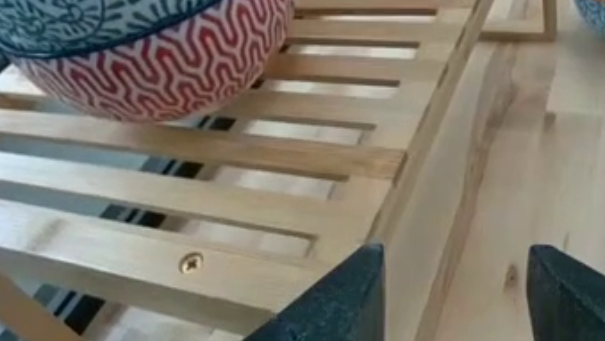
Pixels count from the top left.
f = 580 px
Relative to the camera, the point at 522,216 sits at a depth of 14.8 inches.
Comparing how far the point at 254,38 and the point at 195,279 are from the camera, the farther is the point at 254,38.
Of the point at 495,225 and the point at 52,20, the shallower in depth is the point at 52,20.
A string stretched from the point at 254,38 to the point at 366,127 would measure 2.2 inches.
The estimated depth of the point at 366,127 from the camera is 9.0 inches.
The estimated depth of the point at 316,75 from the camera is 10.2 inches.
